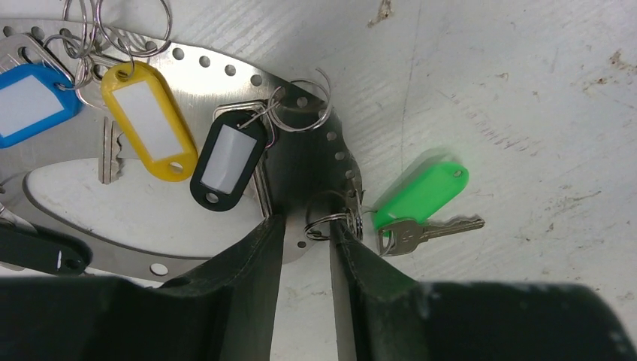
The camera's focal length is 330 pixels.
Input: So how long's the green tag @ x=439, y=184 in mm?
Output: 39 millimetres.
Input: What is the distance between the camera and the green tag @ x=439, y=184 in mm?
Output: 140 millimetres.
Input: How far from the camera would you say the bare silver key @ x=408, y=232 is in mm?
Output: 154 millimetres.
